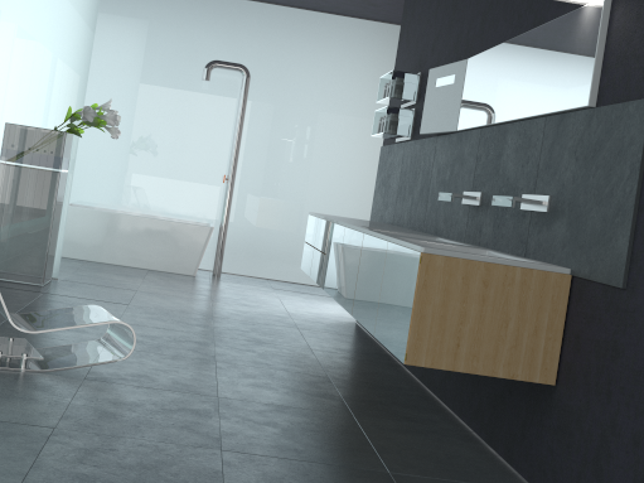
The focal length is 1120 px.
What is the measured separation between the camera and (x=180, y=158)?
602 inches

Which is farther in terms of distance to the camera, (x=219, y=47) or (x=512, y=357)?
(x=219, y=47)

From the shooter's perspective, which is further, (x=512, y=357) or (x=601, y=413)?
(x=512, y=357)

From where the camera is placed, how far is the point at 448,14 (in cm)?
924

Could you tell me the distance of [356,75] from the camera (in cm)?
1547

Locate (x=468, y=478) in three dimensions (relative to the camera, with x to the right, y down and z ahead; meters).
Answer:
(0.71, 1.15, 5.50)

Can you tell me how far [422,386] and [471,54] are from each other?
2.44 meters

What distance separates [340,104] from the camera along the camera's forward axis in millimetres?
15474

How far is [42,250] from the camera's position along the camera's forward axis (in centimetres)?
1061

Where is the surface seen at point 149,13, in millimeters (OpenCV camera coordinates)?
(-2363, -3122, 15126)

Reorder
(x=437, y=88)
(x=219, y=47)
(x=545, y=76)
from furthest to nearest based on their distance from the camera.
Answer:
(x=219, y=47), (x=437, y=88), (x=545, y=76)

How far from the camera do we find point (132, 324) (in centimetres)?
900

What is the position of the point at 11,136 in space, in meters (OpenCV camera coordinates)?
(-2.94, -0.99, 10.52)

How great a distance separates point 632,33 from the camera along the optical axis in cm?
502

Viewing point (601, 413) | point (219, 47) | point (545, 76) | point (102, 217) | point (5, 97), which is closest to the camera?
point (601, 413)

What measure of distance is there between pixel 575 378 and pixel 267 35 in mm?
10920

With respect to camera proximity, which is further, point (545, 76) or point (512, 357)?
point (545, 76)

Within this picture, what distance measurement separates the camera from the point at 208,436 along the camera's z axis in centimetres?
551

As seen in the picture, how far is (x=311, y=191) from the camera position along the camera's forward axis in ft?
50.9

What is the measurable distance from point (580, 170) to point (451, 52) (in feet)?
12.1

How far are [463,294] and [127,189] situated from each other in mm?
10533

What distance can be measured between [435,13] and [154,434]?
5.61 metres

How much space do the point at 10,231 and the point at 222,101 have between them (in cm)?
531
